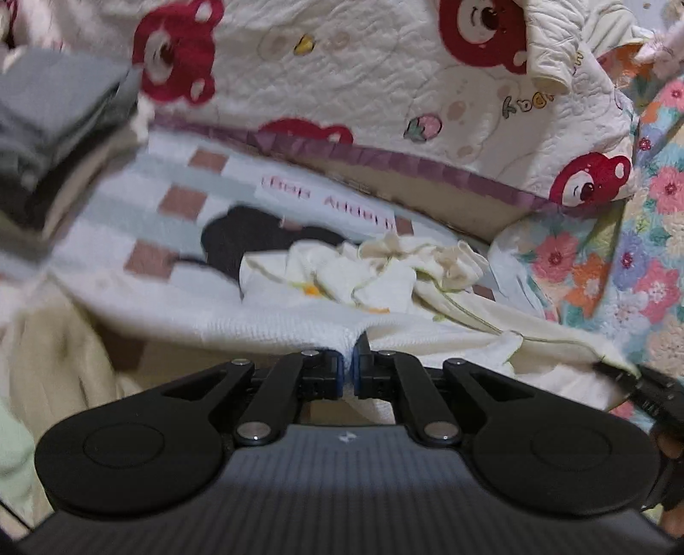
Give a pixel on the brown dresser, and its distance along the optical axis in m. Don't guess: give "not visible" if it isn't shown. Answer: not visible
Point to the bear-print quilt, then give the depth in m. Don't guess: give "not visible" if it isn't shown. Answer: (x=342, y=77), 0.525 metres
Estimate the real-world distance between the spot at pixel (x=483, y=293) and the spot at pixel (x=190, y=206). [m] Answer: About 0.569 metres apart.
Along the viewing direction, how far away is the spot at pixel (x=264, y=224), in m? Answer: Approximately 0.495 metres.
